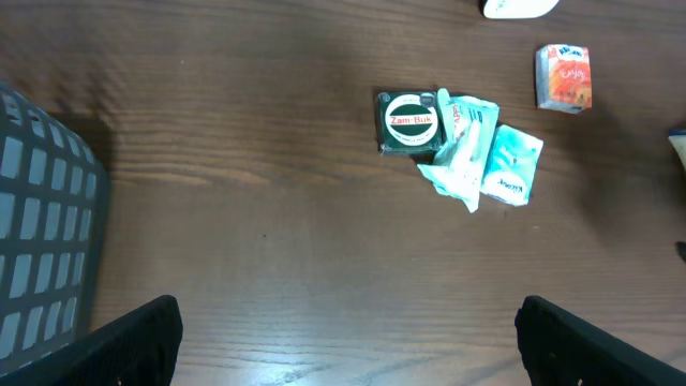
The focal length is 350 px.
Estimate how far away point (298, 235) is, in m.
0.36
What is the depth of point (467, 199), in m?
0.36
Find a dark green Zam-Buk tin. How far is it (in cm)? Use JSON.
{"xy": [411, 132], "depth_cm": 36.1}
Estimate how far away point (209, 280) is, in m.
0.34
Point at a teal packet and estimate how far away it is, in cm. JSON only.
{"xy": [516, 153], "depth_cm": 36.3}
